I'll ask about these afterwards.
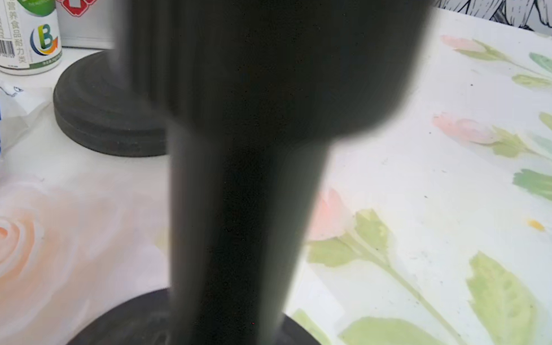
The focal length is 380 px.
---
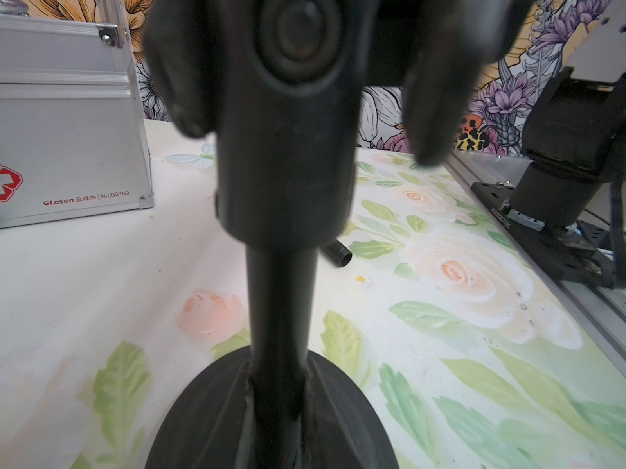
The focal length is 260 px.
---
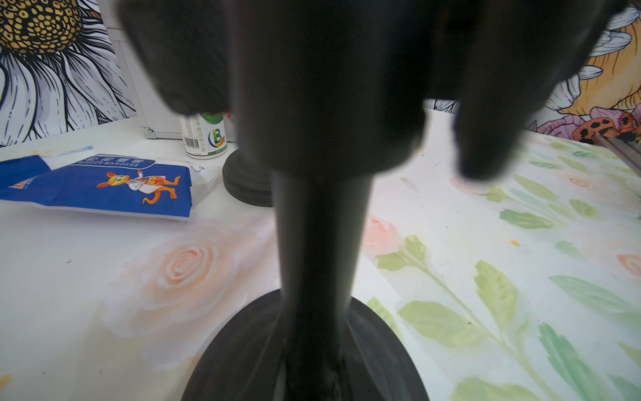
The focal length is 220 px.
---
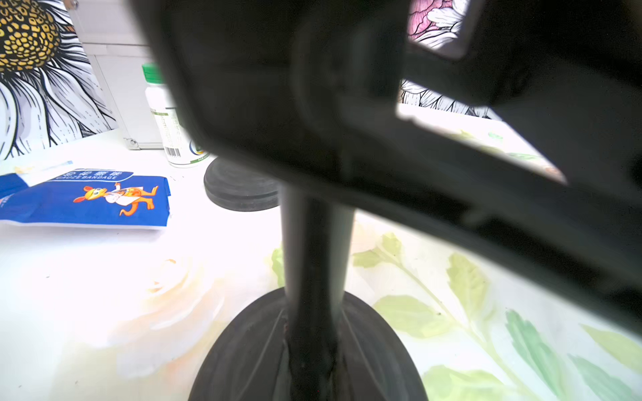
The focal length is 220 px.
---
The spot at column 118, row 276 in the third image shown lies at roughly 6.2 inches from the camera.
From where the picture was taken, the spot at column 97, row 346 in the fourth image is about 5.2 inches away.
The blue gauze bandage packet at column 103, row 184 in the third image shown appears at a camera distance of 7.1 inches.
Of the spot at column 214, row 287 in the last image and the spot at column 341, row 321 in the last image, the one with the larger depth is the spot at column 214, row 287 in the last image.
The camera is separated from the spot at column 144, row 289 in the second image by 7.7 inches.
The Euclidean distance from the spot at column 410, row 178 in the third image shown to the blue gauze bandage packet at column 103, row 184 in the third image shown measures 12.1 inches.
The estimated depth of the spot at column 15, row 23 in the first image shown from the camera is 9.0 inches.
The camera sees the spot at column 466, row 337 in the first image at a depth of 7.0 inches.
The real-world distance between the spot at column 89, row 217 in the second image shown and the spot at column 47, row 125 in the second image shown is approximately 3.6 inches.
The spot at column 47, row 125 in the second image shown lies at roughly 8.0 inches from the camera.
